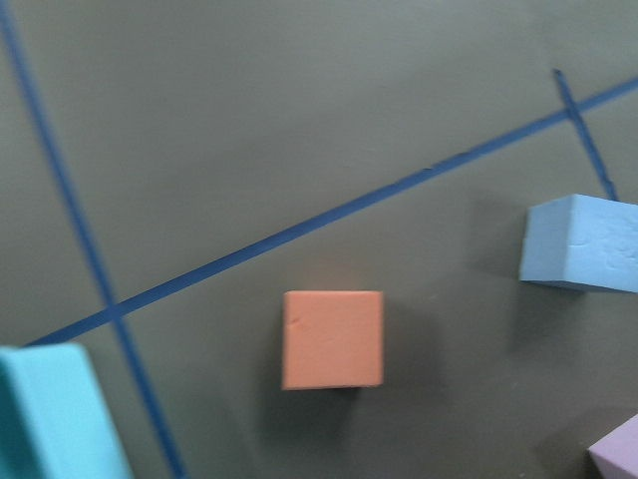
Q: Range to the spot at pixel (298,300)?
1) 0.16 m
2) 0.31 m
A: 2)
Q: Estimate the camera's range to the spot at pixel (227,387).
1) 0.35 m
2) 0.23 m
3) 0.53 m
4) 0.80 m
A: 1)
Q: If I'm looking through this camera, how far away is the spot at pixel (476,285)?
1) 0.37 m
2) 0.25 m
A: 1)
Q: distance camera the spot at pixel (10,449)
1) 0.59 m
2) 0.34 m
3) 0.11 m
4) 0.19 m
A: 2)
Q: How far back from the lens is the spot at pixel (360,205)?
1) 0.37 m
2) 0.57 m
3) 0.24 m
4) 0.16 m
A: 1)
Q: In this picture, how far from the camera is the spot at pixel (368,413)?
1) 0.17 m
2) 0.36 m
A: 2)
